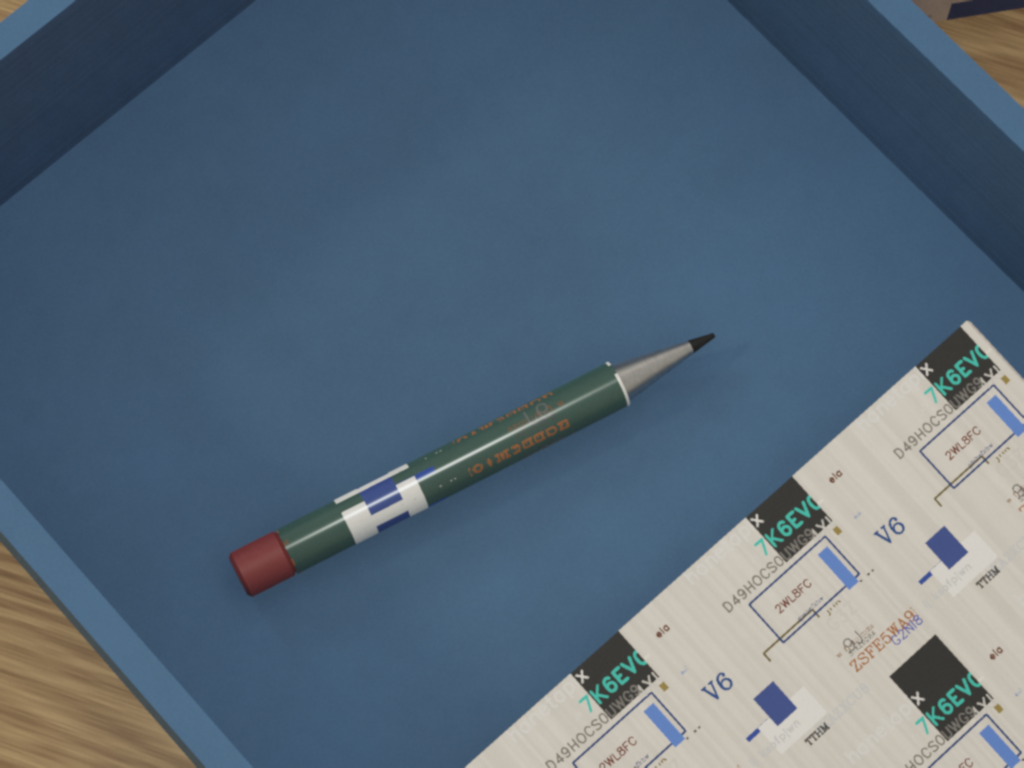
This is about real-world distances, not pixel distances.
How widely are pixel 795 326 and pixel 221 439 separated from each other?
0.159m

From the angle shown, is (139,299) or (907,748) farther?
(139,299)

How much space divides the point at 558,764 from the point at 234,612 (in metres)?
0.129

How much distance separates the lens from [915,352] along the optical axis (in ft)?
2.514

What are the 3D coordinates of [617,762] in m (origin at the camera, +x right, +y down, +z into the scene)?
(0.024, 0.088, 0.655)

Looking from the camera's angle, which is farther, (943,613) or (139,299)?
(139,299)

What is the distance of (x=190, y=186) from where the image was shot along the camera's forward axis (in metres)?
0.785

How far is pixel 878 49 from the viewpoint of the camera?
0.736 m

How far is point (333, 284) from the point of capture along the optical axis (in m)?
0.775

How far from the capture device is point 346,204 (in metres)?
0.782

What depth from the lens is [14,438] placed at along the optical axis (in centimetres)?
76.3

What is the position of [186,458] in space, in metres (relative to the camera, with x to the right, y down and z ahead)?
(-0.088, 0.020, 0.761)

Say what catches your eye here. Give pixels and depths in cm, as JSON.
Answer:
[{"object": "marker", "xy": [452, 467], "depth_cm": 74.5}]

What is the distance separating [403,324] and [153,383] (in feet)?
0.229

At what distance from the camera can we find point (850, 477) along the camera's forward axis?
67.3 cm

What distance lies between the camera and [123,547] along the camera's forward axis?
29.67 inches

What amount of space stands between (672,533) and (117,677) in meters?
0.152
